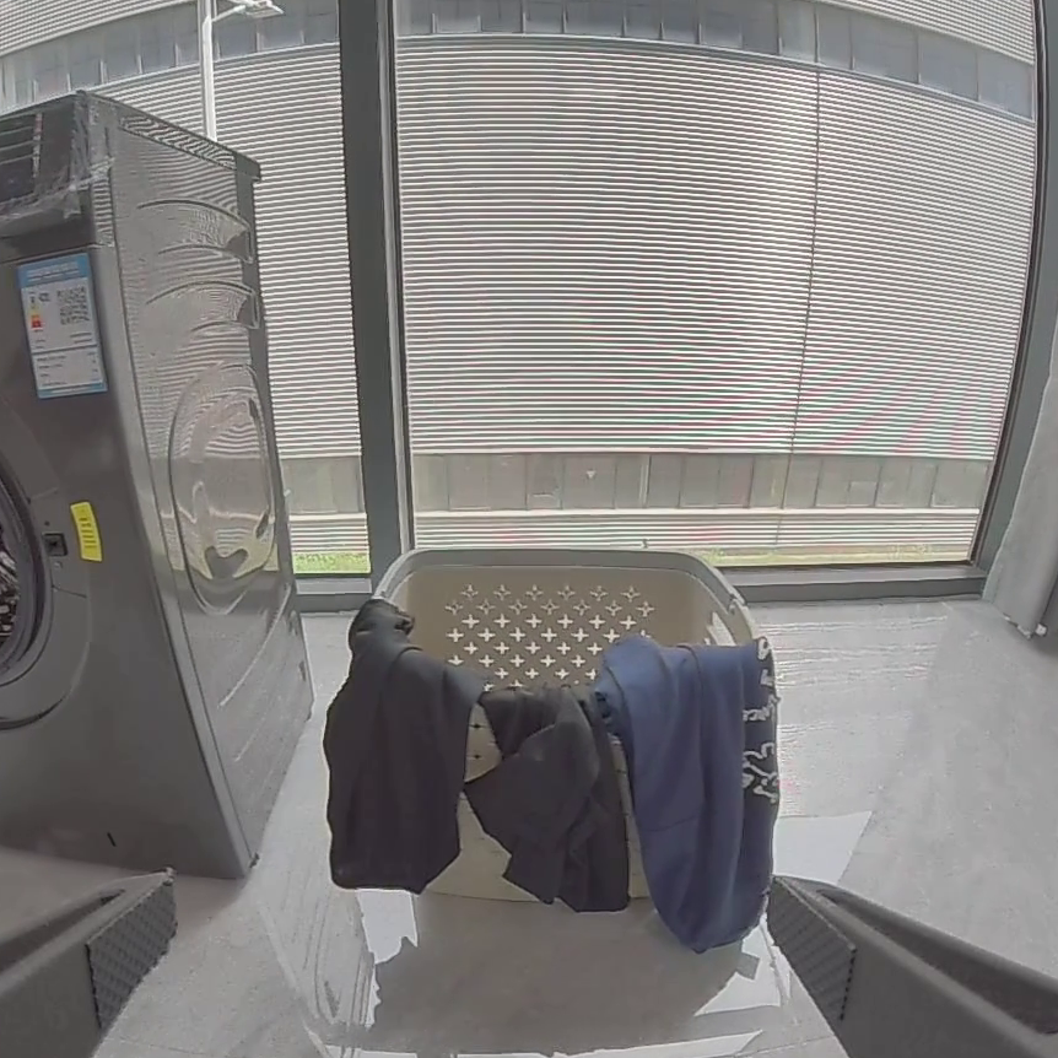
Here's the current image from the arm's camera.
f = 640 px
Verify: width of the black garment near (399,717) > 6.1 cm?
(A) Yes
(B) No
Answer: (A)
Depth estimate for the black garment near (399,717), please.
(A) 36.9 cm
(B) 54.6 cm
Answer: (B)
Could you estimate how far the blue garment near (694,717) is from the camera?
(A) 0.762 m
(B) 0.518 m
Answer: (B)
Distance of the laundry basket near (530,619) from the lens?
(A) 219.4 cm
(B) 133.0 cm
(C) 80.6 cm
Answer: (C)
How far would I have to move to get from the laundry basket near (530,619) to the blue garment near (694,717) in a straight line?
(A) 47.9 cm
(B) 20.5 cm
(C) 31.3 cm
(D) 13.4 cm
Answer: (C)
